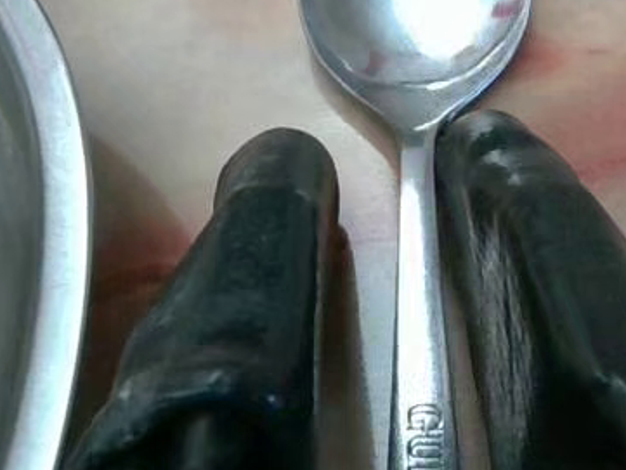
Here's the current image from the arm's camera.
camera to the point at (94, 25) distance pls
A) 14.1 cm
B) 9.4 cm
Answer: A
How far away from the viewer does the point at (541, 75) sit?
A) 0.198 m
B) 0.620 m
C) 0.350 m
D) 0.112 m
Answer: D
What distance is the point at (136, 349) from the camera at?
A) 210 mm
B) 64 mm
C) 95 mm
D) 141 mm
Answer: B
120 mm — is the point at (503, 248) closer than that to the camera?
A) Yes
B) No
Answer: A
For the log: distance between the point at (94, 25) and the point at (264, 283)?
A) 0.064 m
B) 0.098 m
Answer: B
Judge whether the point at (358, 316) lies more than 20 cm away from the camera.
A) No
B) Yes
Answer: A
